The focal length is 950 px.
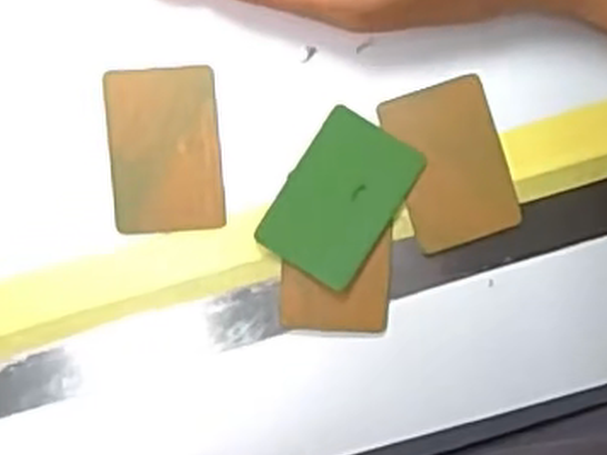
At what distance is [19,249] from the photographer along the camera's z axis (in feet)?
1.016

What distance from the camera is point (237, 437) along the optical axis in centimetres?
31.4

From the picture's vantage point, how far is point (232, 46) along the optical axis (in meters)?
0.303

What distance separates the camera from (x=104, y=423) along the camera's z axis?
1.041ft

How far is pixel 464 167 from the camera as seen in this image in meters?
0.307

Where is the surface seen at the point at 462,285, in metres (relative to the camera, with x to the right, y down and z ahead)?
(0.053, 0.019, 0.315)

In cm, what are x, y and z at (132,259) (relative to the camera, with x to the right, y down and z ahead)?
(-5.5, 1.0, 30.9)

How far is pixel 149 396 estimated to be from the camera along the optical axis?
316 millimetres

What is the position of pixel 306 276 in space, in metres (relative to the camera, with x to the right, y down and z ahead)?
(0.001, 0.016, 0.309)

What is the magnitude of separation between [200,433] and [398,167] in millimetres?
109

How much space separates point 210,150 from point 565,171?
0.117 m

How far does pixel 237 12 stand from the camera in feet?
0.994

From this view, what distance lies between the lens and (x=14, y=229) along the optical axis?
0.309m

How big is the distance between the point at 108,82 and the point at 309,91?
63 mm

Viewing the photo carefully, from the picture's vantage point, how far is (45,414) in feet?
1.038

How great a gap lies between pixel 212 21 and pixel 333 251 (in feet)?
0.270

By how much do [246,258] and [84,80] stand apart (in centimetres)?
7.6
